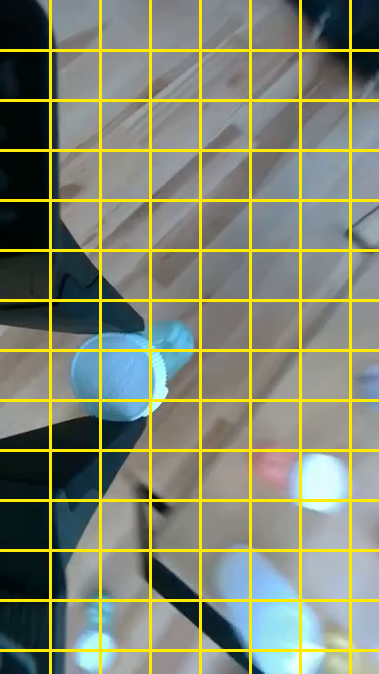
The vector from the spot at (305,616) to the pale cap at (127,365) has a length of 147 mm.
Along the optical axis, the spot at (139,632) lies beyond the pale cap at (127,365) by 231 mm.
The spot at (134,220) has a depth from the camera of 387 mm.
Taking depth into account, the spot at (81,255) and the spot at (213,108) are 465 mm apart.
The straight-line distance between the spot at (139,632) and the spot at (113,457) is 350 mm.
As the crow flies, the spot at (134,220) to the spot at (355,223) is 286 mm.
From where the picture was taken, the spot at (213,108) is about 432 mm away.
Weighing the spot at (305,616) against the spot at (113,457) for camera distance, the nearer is the spot at (113,457).
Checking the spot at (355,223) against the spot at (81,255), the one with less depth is the spot at (81,255).
